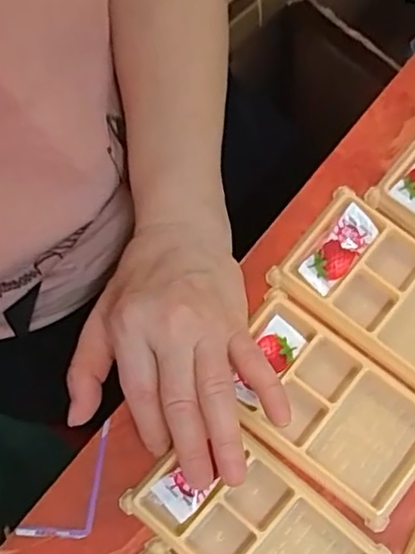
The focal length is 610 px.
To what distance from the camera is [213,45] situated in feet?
1.299

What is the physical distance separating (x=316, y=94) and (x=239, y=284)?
0.575 m

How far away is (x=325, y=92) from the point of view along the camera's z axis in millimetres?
863

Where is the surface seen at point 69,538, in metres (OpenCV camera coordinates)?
(-0.079, 0.152, 0.339)

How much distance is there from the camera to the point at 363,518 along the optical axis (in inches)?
12.81

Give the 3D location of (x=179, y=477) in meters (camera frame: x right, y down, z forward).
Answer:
(-0.016, 0.116, 0.336)

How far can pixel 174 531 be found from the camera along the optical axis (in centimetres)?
32.9

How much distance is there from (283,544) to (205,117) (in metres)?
0.260

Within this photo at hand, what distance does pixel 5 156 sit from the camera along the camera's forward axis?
289mm

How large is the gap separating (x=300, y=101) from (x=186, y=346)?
25.34 inches

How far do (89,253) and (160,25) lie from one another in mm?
151

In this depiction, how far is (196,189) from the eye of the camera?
384mm

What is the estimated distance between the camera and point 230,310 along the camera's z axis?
0.347 m

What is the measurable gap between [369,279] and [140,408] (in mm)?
162

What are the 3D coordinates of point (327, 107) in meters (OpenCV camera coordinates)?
(0.167, -0.223, 0.863)

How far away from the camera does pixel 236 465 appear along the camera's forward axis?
1.001ft

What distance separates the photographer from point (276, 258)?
391 mm
